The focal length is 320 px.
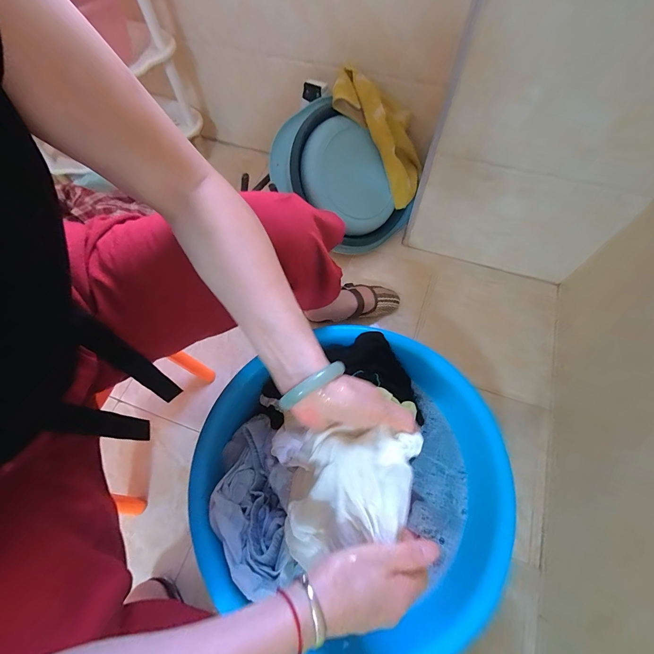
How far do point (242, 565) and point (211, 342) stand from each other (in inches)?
19.37

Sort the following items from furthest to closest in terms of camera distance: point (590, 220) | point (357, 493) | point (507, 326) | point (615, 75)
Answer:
point (507, 326) > point (590, 220) > point (615, 75) > point (357, 493)

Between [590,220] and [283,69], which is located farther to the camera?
[283,69]

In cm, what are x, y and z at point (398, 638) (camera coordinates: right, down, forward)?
(10.0, 43.7, 45.4)

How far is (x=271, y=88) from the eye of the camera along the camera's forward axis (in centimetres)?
91.5

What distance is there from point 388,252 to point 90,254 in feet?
2.293

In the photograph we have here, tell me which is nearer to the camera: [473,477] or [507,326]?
[473,477]

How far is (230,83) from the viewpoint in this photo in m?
0.924

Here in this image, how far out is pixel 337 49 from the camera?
792 mm

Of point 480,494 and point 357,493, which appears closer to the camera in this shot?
point 357,493

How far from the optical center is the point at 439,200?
0.736 metres

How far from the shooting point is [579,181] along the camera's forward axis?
619mm

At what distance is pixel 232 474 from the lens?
1.691 feet

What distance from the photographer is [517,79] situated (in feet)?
1.631

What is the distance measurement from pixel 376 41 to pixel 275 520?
3.299 feet

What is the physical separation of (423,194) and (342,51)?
42.3 cm

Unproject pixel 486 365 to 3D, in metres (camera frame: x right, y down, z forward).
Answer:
(0.373, 0.091, 0.760)

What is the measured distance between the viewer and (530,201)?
0.684m

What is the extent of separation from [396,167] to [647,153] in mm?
465

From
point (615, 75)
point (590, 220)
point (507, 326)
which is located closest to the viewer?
point (615, 75)

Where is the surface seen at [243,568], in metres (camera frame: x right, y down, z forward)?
(-0.115, 0.331, 0.444)

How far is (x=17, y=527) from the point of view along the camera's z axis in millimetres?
312

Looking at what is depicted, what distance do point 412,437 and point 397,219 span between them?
0.726 m
